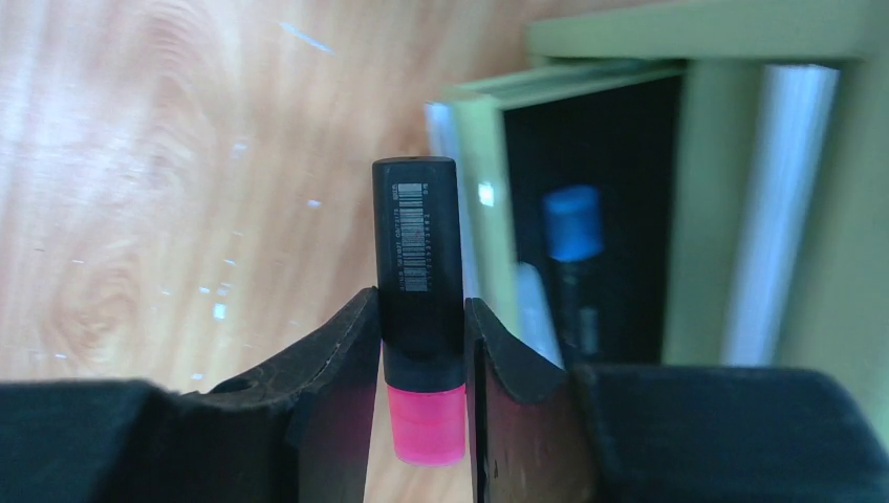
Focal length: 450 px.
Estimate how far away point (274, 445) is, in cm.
6.4
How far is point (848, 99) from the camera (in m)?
0.10
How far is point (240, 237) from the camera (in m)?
0.21
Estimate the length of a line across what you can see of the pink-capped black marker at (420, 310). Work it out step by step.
Real size ≈ 9.9 cm
Opposite edges: (413, 157), (429, 465)
Size in pixels = sqrt((429 - 413)^2 + (465 - 157)^2) = 308 px
